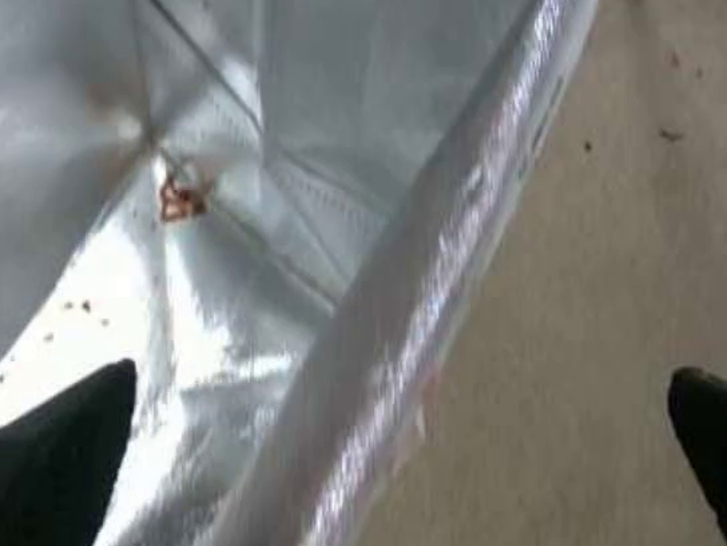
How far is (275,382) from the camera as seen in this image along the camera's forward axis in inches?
14.52

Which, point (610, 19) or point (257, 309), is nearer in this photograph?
point (257, 309)

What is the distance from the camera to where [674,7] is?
536mm

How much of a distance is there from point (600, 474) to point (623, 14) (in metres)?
0.287

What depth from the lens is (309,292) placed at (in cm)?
39.3

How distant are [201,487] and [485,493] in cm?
15.9

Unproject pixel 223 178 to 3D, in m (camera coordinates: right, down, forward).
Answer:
(-0.086, -0.042, 0.405)

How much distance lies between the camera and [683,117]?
491 millimetres

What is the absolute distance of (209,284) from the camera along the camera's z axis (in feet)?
1.264

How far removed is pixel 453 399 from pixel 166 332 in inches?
6.70

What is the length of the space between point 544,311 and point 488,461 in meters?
0.085

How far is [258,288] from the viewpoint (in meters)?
0.390

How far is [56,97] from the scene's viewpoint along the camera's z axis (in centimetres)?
36.2

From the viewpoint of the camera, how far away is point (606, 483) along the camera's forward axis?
37.8 cm

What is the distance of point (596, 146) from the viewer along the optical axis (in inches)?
18.31

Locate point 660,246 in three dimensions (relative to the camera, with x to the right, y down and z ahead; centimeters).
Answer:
(20.0, -1.2, 44.2)

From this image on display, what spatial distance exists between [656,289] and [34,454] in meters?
0.418

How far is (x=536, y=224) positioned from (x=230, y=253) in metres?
0.199

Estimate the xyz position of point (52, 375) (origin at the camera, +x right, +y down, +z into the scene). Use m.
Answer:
(-0.172, 0.043, 0.351)
